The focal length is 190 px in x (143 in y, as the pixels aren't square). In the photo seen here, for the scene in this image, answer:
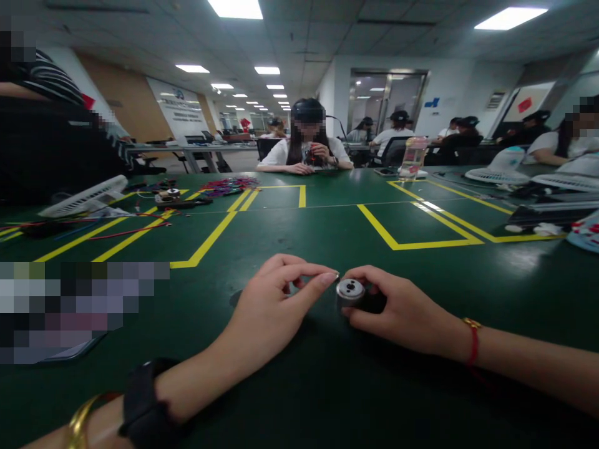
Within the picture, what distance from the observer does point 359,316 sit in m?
0.193

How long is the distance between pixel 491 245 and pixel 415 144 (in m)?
0.575

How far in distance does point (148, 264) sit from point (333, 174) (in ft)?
2.931

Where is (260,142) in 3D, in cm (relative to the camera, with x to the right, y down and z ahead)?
(-42.6, -124.8, 228.2)

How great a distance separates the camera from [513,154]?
64.3 cm

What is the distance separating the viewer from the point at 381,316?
181mm

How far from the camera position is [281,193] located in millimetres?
716

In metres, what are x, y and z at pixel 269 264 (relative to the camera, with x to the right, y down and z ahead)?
(-0.031, 0.058, 0.217)

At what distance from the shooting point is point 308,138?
3.553ft

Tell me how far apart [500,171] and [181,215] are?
117.1cm

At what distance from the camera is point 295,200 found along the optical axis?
2.090 feet

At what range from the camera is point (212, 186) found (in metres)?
0.830

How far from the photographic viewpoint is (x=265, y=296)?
0.171 metres

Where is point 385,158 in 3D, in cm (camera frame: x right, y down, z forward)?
(104.9, -106.3, 220.6)

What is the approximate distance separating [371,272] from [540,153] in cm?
196.3

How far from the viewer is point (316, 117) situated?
1114 mm
